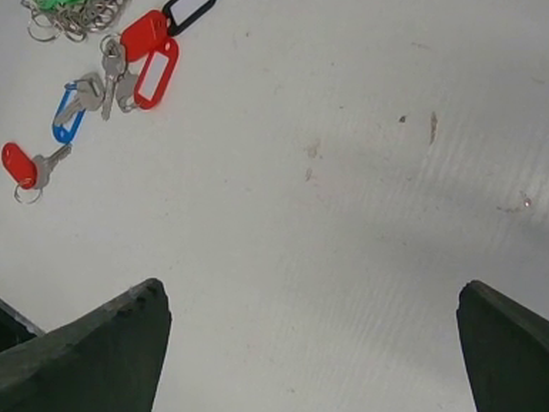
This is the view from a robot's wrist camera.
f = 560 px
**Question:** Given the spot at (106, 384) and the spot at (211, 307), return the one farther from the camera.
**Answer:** spot at (211, 307)

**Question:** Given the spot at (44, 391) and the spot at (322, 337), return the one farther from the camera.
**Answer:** spot at (322, 337)

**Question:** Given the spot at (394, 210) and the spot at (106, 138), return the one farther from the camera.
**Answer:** spot at (106, 138)

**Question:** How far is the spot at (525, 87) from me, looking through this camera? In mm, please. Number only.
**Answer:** 241

